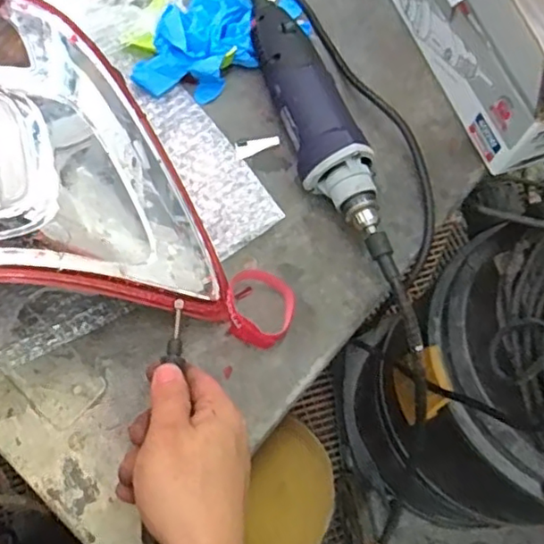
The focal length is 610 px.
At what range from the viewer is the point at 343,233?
20.98 inches

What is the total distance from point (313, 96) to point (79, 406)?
317 mm

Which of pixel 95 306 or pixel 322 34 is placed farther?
pixel 322 34

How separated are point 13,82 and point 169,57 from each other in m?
0.19

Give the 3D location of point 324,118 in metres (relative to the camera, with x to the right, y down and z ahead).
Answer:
(0.041, -0.128, 0.514)

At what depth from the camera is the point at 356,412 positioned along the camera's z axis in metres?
0.96

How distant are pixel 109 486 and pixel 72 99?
0.28 metres

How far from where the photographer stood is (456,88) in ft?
1.92

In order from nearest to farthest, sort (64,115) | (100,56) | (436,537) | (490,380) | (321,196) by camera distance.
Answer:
(64,115)
(100,56)
(321,196)
(490,380)
(436,537)

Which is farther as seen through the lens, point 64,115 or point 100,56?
point 100,56

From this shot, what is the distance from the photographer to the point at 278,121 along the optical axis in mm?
572

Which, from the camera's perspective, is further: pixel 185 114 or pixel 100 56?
pixel 185 114

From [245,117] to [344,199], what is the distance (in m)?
0.14

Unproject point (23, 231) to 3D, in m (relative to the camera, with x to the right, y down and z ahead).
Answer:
(-0.157, -0.026, 0.368)

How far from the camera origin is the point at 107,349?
47.1 centimetres

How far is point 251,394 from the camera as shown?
1.542ft

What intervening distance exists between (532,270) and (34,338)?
0.43m

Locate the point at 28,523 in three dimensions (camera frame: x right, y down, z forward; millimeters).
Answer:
(-382, 388, 927)

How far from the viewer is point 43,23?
0.42 m

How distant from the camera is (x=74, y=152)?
0.40 meters

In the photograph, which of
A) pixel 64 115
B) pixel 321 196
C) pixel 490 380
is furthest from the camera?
pixel 490 380

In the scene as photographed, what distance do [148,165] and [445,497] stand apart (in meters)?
0.59

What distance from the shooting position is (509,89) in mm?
516
